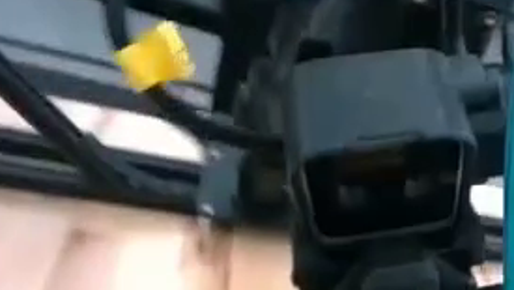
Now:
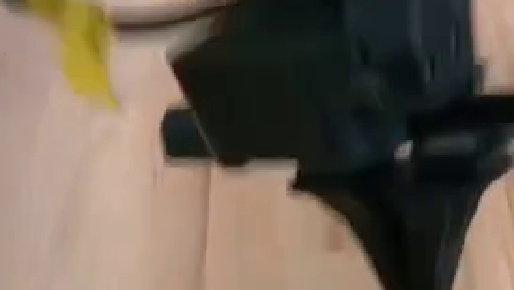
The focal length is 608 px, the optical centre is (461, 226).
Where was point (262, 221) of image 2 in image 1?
out of view
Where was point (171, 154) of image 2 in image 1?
out of view
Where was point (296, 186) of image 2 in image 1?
out of view
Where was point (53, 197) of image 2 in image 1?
out of view
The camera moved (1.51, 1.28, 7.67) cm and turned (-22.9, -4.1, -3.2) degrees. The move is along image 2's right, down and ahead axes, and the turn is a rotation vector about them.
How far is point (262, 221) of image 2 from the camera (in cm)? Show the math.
In image 1: out of view, so can't triangulate
Depth by eye ≈ 37.3 cm
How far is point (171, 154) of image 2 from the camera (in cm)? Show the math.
In image 1: out of view, so can't triangulate
Depth by eye ≈ 22.8 cm
